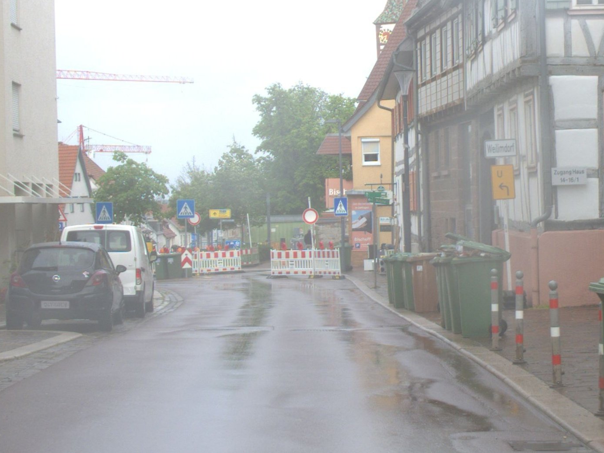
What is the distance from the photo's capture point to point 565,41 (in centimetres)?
2594

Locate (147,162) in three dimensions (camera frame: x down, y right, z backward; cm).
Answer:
(-275, -675, -6532)

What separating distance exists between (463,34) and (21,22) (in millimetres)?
11288

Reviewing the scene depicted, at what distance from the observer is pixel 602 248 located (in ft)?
85.1

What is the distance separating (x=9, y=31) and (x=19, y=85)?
4.50ft

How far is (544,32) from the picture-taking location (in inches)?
1047

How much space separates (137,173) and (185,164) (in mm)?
3930

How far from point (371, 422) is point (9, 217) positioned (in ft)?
89.7

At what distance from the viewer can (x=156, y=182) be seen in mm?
64482

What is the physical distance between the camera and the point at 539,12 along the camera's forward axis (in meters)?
26.0

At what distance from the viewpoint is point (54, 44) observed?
43.1m

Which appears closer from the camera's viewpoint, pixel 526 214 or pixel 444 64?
pixel 526 214

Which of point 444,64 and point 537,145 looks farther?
point 444,64

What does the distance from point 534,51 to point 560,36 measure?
25.6 inches

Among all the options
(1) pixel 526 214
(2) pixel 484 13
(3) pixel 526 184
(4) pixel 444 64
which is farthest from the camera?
(4) pixel 444 64

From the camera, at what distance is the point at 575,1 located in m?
25.8

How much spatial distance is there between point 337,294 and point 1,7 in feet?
71.0

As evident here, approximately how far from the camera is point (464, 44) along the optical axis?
38.4 metres

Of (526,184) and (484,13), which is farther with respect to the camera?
(484,13)

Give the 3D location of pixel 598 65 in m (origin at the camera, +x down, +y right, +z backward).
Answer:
(-2.78, 5.17, -26.00)

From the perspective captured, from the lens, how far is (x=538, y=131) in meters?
27.9

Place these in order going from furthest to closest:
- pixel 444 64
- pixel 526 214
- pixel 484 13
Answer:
pixel 444 64, pixel 484 13, pixel 526 214

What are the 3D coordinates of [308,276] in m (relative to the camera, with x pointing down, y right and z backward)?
(1.84, 0.25, -56.20)
